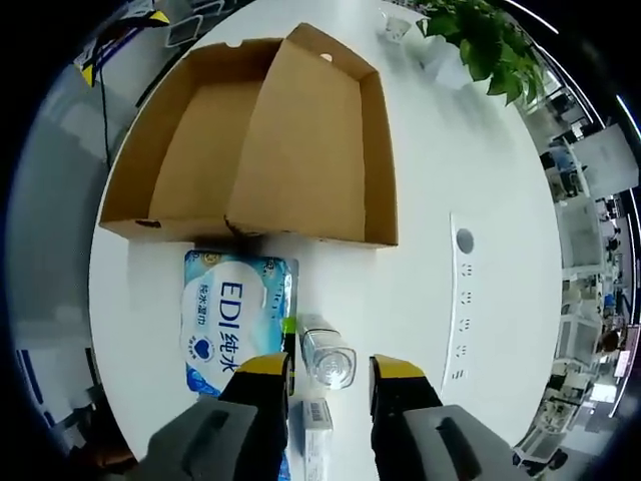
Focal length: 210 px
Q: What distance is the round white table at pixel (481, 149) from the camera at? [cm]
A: 33.0 cm.
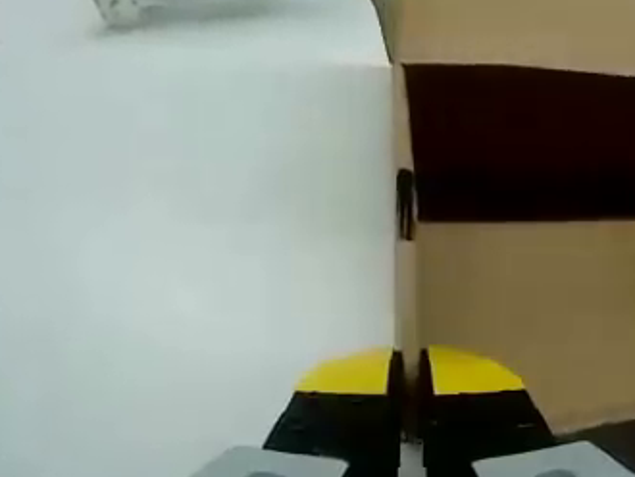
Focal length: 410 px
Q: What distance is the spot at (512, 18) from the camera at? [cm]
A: 17.8 cm.
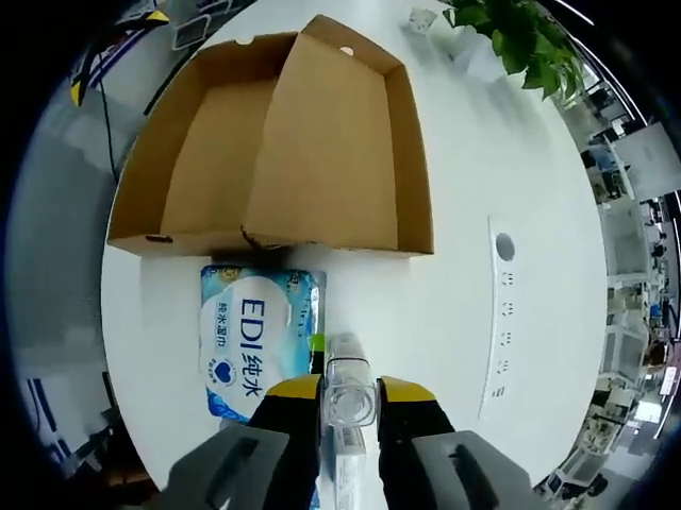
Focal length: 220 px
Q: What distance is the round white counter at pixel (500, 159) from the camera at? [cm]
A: 28.6 cm.
